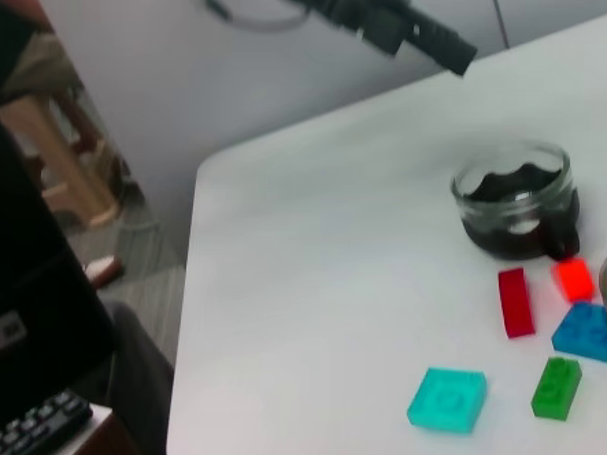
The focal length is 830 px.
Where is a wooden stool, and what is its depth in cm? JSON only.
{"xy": [81, 193], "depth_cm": 206.5}
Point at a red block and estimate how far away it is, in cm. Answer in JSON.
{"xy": [513, 284], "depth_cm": 47.7}
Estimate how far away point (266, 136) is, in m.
0.790
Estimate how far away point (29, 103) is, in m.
1.948
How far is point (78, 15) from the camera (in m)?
0.736
